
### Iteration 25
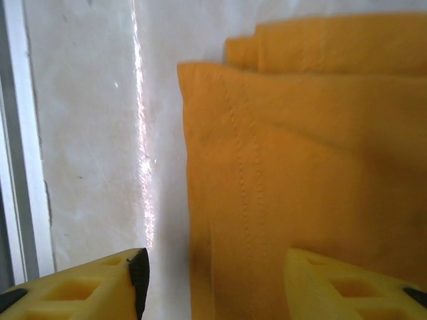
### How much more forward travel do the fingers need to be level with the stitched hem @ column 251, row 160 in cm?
1.8 centimeters

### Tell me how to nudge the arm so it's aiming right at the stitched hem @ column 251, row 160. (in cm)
1.3 centimeters right, then 3.1 centimeters up


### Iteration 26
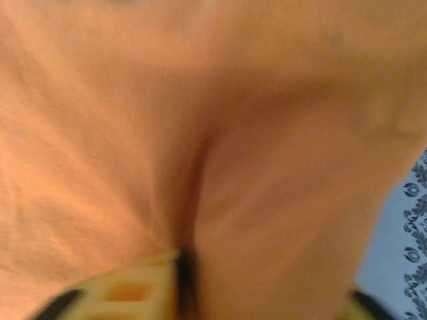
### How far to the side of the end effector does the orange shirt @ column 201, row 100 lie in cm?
0.6 centimeters left

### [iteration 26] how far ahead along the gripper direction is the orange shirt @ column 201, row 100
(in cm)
5.4 centimeters

